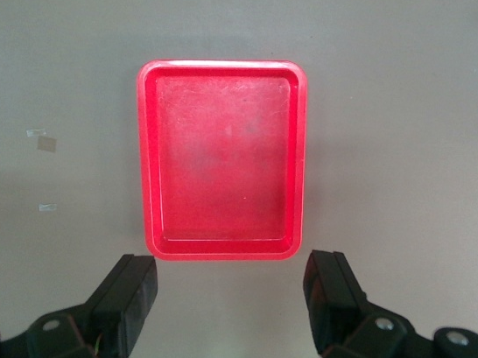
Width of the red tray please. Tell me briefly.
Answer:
In reality, the red tray is 26.3 cm wide.
